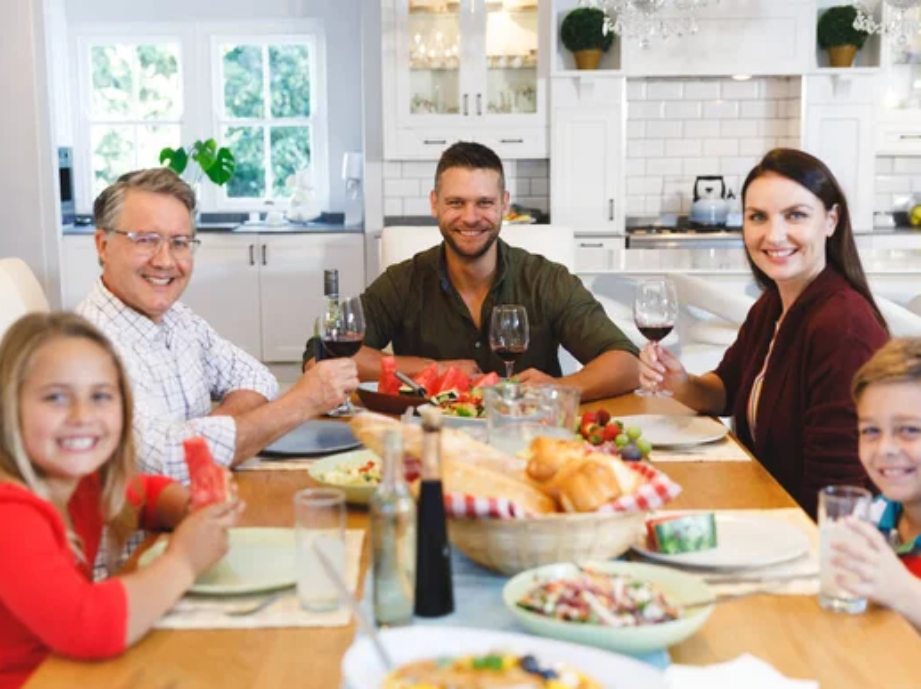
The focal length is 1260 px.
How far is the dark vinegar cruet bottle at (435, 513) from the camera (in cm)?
138.7
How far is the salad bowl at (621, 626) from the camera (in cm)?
131.2
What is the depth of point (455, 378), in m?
2.576
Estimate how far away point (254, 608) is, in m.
1.468
